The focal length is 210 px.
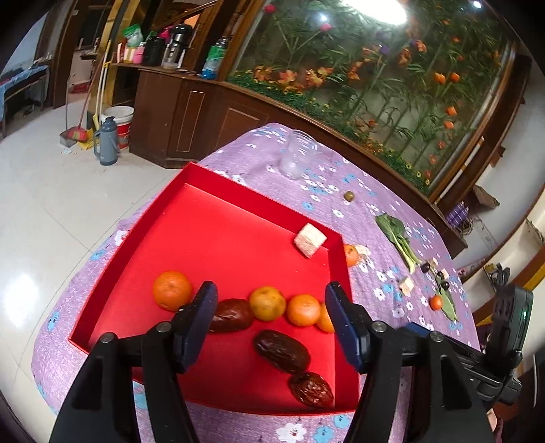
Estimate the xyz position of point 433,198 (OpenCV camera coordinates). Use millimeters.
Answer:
(1261, -241, 1269)

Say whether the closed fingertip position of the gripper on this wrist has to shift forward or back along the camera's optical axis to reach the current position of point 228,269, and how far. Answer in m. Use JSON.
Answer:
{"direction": "forward", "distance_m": 0.076}

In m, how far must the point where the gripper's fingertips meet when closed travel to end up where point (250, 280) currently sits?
0.084

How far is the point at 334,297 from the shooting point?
0.314 feet

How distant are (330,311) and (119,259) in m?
0.158

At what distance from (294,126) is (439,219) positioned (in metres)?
1.312

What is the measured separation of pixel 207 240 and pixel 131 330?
12.2 centimetres

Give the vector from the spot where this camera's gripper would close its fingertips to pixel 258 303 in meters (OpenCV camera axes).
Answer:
(-0.011, 0.028, 0.041)

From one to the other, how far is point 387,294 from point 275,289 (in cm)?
22.7

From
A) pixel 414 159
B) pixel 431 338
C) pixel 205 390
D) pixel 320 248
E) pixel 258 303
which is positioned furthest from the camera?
pixel 414 159

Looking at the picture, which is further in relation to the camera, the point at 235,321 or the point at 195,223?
the point at 195,223

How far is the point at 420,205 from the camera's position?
51.51 inches

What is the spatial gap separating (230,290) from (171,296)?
0.211 ft

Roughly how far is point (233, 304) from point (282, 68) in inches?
55.02

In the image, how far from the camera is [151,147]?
1.308m

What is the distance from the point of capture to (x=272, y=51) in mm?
983

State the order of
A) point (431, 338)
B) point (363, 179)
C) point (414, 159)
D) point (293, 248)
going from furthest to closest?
point (414, 159) > point (363, 179) > point (293, 248) > point (431, 338)

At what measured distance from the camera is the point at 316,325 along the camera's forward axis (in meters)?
0.205

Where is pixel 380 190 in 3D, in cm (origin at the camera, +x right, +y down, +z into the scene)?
(37.8, -13.6, 65.3)

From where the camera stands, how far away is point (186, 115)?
3.907ft

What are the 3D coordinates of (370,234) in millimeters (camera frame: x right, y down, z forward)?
(205, 9, 401)

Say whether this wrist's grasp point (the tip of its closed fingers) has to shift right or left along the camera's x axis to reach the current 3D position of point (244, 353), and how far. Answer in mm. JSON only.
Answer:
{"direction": "left", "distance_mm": 23}

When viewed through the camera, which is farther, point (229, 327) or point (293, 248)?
point (293, 248)

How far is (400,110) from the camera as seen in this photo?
3.453 ft

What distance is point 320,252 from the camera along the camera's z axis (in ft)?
0.958

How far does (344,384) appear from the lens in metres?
0.154

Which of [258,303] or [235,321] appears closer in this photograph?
[235,321]
